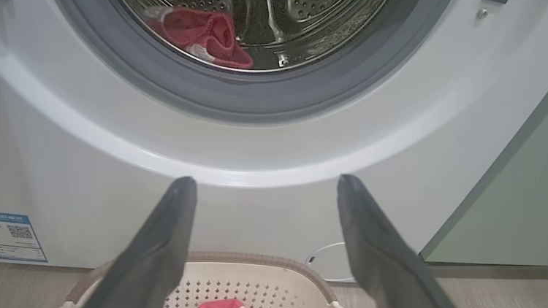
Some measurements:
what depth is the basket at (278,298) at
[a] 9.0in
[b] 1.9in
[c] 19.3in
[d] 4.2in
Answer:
[c] 19.3in
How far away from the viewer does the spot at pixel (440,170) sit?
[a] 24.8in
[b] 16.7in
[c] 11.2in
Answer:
[b] 16.7in
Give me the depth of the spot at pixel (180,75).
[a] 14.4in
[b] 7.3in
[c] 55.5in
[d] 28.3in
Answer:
[a] 14.4in
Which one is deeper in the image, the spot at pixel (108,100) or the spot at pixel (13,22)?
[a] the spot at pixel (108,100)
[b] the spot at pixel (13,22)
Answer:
[a] the spot at pixel (108,100)
